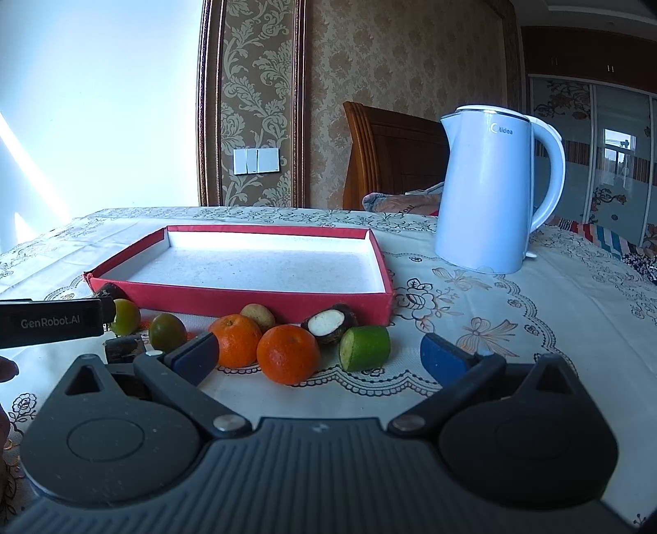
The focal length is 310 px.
Query: Is the round orange fruit at <288, 351> wider than what fits between fingers that open to 2 cm?
[a] No [b] Yes
Result: b
Query: Toward the green fruit at <167, 332>, how far does the round orange fruit at <288, 351> need to go in each camera direction: left/right, up/down, forward/back?
[a] right 9 cm, then up 0 cm, then forward 2 cm [b] left 9 cm, then up 0 cm, then forward 2 cm
Result: b
